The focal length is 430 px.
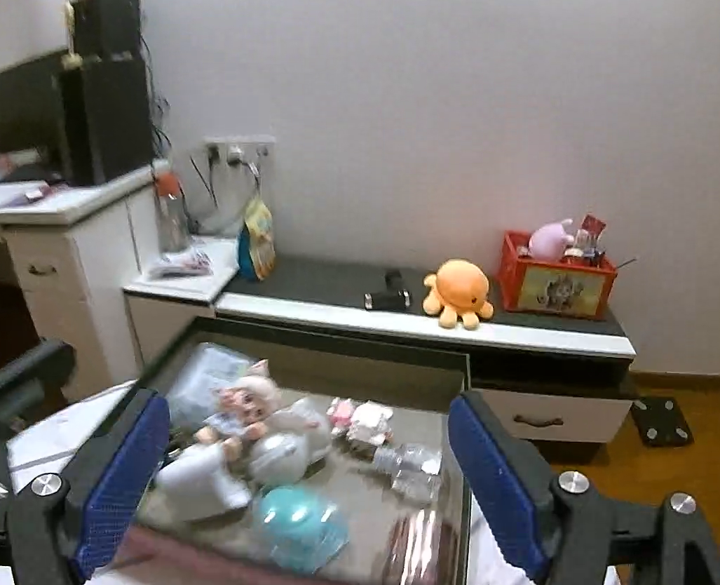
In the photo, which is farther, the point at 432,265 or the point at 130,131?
the point at 432,265

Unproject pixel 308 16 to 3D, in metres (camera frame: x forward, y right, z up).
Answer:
(1.056, -0.127, 0.794)

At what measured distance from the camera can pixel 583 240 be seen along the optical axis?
1.184 m

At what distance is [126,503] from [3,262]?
2.490 meters

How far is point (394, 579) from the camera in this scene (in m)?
0.210

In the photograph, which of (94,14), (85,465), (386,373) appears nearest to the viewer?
(85,465)

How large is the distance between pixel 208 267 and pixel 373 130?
62.6cm

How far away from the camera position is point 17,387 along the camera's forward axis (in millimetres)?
99

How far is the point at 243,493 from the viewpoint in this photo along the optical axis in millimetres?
284

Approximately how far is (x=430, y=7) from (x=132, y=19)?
87.9 centimetres

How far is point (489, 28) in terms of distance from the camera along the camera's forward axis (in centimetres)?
101.1

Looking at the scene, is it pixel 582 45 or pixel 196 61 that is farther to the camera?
pixel 196 61

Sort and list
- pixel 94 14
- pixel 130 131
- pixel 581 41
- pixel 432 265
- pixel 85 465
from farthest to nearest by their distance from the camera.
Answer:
pixel 432 265, pixel 130 131, pixel 581 41, pixel 94 14, pixel 85 465

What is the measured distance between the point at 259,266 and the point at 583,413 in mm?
1038

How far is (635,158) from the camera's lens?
3.628 feet

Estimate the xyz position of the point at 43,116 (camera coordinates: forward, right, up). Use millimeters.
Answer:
(1104, -1076, 617)

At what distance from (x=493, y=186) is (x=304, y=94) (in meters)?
0.621

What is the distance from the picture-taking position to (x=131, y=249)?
114.3 centimetres

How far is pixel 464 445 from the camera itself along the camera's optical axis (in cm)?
10.6

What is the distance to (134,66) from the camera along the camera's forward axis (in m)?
1.045

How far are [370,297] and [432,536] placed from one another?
0.902 m

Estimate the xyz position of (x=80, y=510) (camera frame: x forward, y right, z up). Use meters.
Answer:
(0.059, -0.049, -0.040)

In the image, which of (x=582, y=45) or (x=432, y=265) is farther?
(x=432, y=265)
